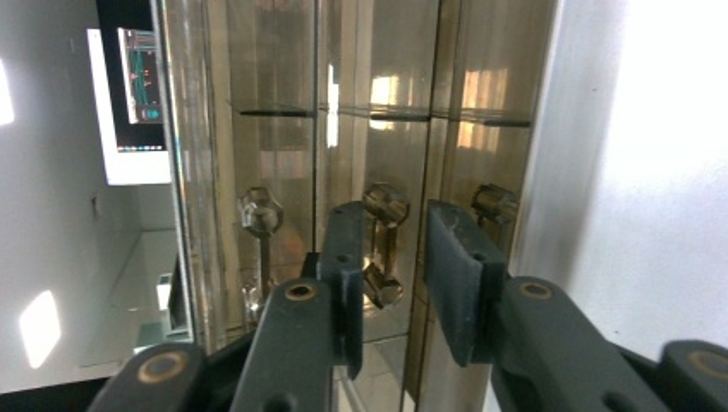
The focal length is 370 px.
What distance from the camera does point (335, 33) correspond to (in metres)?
0.09

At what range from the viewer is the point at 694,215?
8.2 centimetres

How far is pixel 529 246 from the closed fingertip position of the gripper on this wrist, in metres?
0.05

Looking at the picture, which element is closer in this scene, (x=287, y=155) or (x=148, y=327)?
(x=287, y=155)

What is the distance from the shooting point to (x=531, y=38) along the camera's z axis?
0.353 ft

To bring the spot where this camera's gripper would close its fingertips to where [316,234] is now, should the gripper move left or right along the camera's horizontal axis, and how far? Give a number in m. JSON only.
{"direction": "left", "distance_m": 0.021}

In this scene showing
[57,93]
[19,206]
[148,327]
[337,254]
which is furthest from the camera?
[148,327]

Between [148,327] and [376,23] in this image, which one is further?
[148,327]

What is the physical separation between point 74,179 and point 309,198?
10.962ft

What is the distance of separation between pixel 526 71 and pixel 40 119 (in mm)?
3194

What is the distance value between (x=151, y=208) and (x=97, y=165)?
0.53 meters

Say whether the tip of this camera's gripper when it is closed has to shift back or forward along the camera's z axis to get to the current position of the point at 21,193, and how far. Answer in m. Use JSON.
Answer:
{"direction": "forward", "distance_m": 2.172}

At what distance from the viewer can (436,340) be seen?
0.356 ft

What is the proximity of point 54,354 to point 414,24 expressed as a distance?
3.44 metres

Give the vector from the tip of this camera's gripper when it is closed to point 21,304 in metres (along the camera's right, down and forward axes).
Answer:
(-2.144, 0.605, 2.193)

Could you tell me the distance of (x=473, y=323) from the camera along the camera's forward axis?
0.243ft

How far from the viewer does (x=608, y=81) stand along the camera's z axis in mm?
98

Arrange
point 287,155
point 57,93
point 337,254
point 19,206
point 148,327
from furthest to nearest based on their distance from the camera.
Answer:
point 148,327
point 57,93
point 19,206
point 287,155
point 337,254

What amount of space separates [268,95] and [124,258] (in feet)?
12.37

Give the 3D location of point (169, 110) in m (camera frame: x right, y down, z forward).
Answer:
(-0.045, -0.022, 0.085)

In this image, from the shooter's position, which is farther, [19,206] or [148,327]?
[148,327]

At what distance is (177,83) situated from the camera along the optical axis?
8.3 centimetres

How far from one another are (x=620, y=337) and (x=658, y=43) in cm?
7.4

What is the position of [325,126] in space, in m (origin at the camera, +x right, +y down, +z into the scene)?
(-0.010, -0.021, 0.096)

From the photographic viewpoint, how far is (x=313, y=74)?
0.09 m

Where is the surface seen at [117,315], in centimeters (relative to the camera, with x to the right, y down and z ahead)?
(-204.3, 90.1, 306.5)

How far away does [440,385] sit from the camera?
0.11 meters
